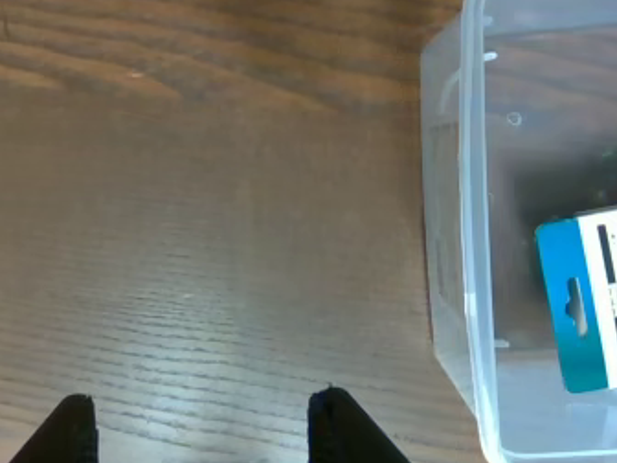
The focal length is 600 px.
the surface at (98, 320) camera depth: 29.7cm
the surface at (261, 19) farther than the surface at (478, 221) by: 7.8cm
the surface at (230, 138) observed depth: 29.4cm
